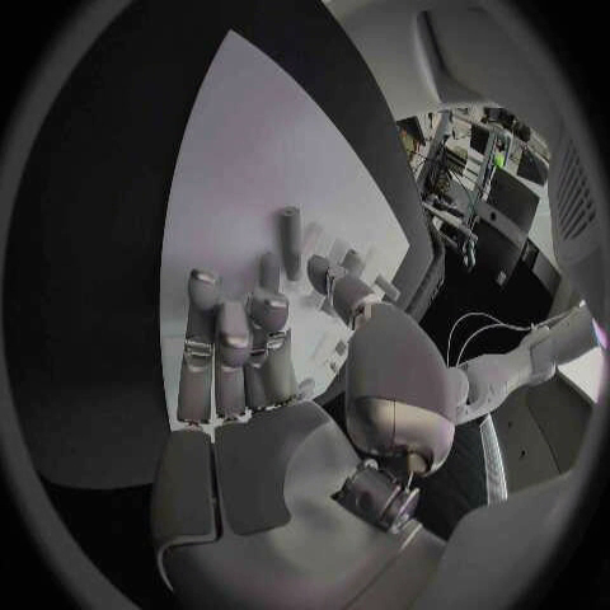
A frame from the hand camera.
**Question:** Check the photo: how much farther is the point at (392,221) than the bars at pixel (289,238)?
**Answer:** 9.1 cm

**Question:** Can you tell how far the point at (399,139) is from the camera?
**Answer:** 14.7 cm

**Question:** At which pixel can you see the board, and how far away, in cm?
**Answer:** (242,154), 8.4 cm

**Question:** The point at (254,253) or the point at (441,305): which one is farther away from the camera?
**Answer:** the point at (441,305)

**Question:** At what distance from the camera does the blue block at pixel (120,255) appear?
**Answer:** blue block not visible

